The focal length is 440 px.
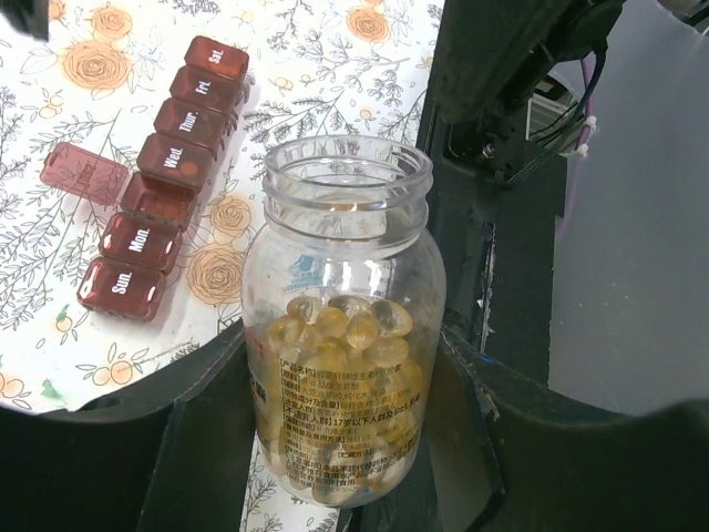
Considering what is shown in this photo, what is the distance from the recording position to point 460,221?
13.26 inches

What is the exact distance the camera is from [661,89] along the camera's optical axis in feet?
1.52

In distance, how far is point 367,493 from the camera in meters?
0.12

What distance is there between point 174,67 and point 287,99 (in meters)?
0.08

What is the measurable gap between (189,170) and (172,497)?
229 mm

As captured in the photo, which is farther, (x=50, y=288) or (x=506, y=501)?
(x=50, y=288)

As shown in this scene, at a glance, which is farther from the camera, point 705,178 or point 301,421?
point 705,178

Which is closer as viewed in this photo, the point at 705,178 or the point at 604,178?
the point at 604,178

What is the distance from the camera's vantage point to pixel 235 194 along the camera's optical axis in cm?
29.2

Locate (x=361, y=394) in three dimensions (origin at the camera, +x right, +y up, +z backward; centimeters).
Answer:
(0.4, -2.8, -9.7)

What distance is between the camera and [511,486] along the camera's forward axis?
0.210 feet

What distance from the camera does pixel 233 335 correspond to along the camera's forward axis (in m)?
0.12

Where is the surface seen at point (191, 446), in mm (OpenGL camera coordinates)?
(-27, -31, -77)

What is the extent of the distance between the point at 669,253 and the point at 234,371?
16.83 inches

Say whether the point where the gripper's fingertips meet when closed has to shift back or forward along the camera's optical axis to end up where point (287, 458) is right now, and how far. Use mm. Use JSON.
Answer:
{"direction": "back", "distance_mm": 38}

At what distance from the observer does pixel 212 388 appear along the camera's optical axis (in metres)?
0.09

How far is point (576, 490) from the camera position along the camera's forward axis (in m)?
0.05

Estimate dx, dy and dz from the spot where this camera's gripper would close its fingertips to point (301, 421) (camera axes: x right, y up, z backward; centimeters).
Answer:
(-0.9, -1.8, 4.7)

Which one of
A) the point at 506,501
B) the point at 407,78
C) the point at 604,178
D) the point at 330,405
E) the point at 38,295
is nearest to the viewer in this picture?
the point at 506,501

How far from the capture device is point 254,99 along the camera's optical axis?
0.32m

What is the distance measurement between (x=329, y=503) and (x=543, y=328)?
25.5cm

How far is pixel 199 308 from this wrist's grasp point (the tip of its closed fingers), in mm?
142

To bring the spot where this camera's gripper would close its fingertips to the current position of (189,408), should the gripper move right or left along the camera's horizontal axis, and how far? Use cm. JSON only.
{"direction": "left", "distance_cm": 2.6}

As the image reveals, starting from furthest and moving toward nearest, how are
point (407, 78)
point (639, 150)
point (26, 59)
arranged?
point (639, 150), point (407, 78), point (26, 59)

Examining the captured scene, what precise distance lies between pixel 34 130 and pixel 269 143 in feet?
0.48

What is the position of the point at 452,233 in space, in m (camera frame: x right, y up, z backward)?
(0.081, 0.028, -0.331)

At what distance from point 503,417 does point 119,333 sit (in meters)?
0.24
